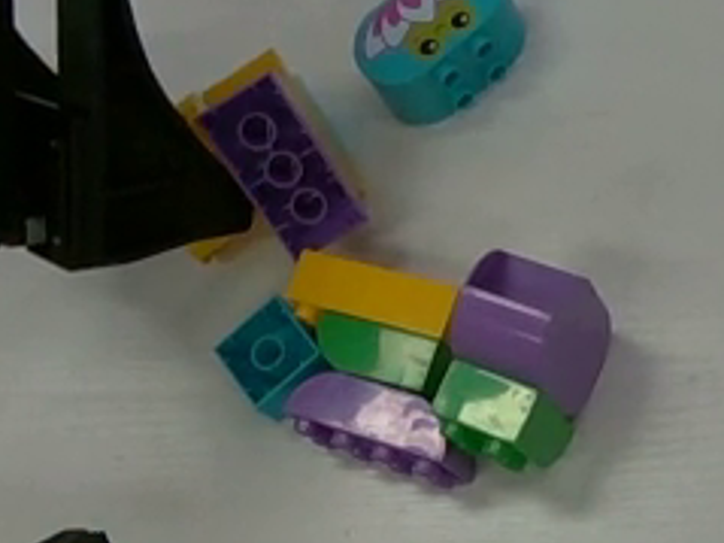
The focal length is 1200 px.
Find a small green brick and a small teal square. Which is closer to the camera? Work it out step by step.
Small green brick: pixel (498, 417), depth ≈ 36.7 cm
Small teal square: pixel (271, 356), depth ≈ 43.6 cm
Depths: 36.7 < 43.6
Closer: small green brick
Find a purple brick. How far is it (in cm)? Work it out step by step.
Location: (255, 128)
Edge pixels: (236, 94), (333, 240)
Size in the image = √((333 − 236)² + (240 − 94)²) = 175 px
Real size ≈ 6.2 cm
Depth = focal length × real size ÷ size in the image = 1200 × 6.2 ÷ 175 = 42.5 cm
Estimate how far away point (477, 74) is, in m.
0.449
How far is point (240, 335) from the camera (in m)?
0.435
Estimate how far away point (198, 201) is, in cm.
41.3
